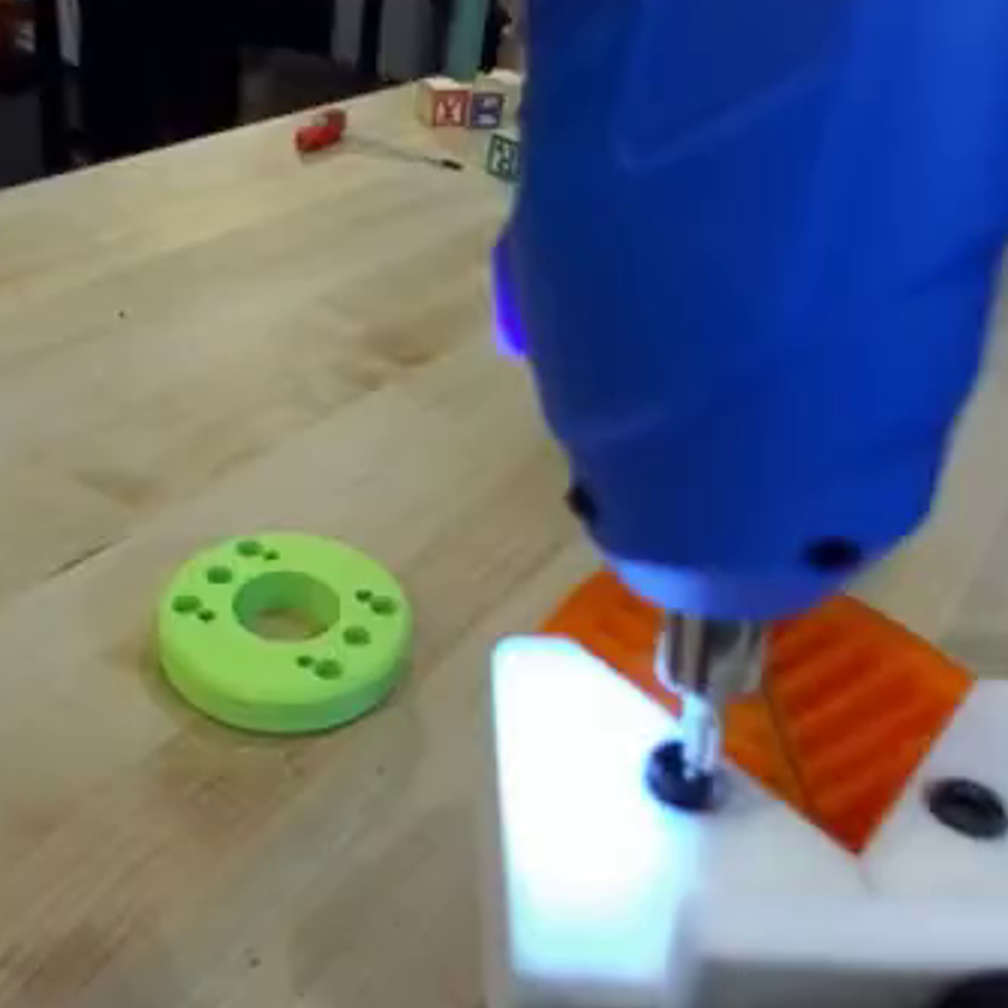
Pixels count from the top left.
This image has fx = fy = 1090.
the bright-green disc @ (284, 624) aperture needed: 8.6 cm.
